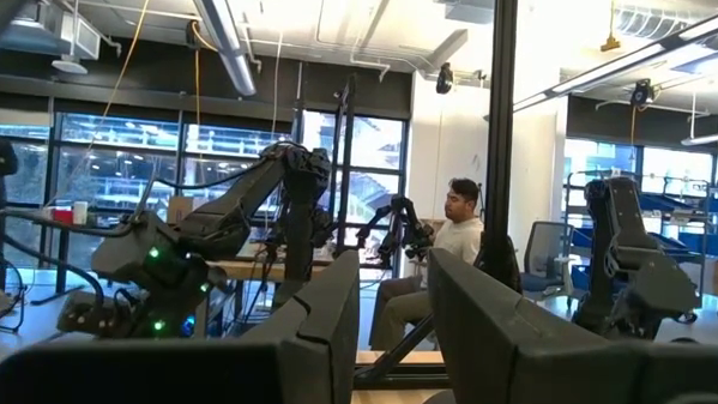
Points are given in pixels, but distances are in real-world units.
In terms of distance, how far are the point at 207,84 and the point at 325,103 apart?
1.371 m

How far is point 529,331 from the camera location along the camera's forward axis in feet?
0.202

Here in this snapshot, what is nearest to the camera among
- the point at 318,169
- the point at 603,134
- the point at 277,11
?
the point at 318,169

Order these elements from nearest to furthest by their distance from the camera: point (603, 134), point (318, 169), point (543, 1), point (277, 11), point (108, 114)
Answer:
1. point (318, 169)
2. point (543, 1)
3. point (277, 11)
4. point (108, 114)
5. point (603, 134)

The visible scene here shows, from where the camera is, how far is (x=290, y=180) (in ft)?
2.271

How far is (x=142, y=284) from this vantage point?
40.6cm

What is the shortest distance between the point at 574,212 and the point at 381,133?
2.564 metres

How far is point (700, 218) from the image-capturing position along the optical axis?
4.787 m

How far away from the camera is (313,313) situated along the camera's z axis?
2.68 inches

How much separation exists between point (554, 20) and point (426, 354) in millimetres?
3627

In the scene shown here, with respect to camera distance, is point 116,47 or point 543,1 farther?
point 116,47

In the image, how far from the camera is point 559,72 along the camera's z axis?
409.8 cm

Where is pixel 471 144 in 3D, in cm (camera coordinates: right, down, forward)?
(139.8, -71.3, 479.7)

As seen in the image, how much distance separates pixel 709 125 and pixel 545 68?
283.3 cm

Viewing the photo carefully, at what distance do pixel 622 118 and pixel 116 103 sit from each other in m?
6.214

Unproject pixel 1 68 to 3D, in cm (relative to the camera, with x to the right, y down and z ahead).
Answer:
(-392.2, -146.1, 424.9)

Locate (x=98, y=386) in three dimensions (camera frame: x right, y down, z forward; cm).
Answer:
(-2.4, 1.7, 3.5)

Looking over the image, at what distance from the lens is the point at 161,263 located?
413 mm

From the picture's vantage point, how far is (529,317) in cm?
6.6

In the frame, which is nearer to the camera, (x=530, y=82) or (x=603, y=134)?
(x=530, y=82)

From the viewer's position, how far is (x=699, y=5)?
3.033 m

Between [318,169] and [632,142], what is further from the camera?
[632,142]

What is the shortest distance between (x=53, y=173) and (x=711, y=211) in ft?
25.587
